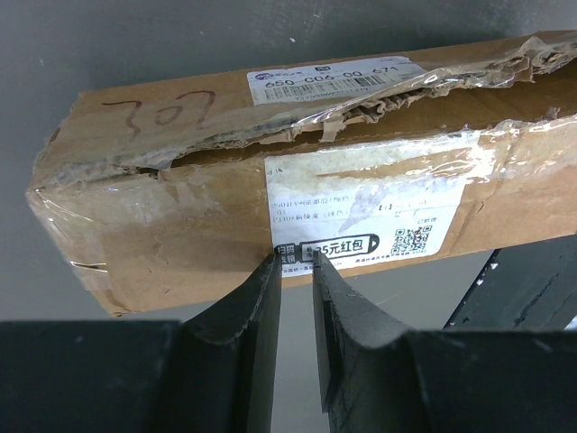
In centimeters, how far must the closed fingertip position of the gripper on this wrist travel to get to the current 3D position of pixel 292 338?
14.6

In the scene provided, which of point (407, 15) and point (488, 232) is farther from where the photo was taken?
point (407, 15)

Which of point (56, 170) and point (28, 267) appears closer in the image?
point (56, 170)

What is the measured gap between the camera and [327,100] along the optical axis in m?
0.126

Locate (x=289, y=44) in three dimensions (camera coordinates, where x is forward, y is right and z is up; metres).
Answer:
(0.176, -0.002, 0.086)

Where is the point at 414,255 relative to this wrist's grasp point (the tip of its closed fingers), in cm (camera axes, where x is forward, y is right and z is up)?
(0.7, 5.3, 0.2)

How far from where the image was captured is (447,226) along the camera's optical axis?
14.8cm

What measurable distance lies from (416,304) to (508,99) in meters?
0.187

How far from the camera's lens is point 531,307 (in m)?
0.295

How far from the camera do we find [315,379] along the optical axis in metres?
0.302

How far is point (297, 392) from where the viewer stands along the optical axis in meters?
0.306

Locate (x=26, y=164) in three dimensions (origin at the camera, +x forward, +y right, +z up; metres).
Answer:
(0.182, -0.139, 0.027)

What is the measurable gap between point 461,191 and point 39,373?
0.139 metres

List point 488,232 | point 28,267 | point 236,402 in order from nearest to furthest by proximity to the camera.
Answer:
point 236,402 → point 488,232 → point 28,267

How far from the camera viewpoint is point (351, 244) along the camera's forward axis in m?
0.146

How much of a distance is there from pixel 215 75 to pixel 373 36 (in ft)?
0.277

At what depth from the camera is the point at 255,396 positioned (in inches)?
2.69

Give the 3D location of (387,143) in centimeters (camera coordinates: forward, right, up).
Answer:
(11.8, 3.1, 2.4)

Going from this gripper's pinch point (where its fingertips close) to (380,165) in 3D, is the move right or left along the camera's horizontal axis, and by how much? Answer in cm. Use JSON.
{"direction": "right", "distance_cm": 3.0}

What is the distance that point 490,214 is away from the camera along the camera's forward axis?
14.8cm

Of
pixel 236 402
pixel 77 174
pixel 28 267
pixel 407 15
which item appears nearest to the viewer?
pixel 236 402

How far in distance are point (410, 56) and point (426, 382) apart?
165 mm

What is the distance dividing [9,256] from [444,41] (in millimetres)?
274

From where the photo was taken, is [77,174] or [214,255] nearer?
[77,174]

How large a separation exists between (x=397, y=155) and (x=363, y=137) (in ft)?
0.045

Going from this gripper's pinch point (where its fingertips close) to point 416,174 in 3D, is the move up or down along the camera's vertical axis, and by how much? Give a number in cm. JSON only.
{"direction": "up", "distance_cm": 3.5}

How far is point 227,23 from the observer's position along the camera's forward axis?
0.167 m
